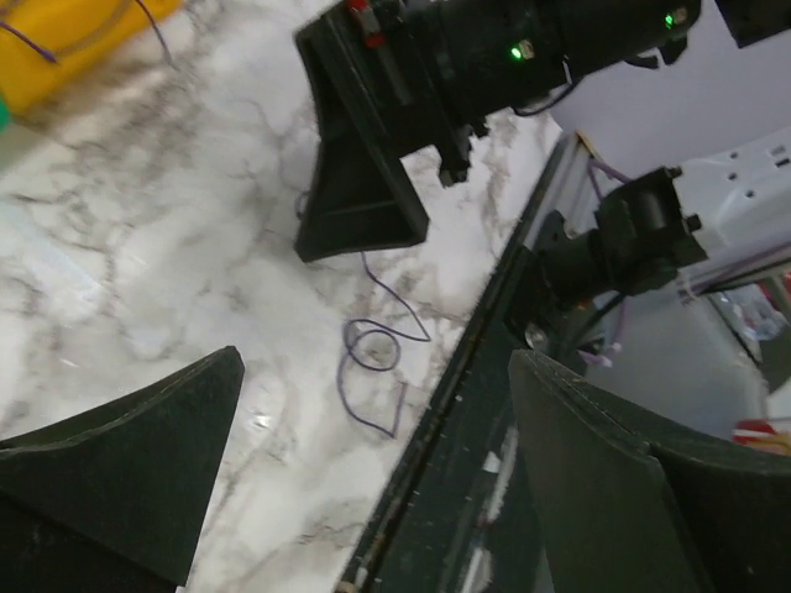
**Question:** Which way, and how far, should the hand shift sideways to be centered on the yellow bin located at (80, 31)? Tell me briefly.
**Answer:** Just about 13.9 cm to the left.

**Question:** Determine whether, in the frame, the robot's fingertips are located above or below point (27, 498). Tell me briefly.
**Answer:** The robot's fingertips appear above point (27, 498) in the frame.

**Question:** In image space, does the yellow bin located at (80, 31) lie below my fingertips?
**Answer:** No.

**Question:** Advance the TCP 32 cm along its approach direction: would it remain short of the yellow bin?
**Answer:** no

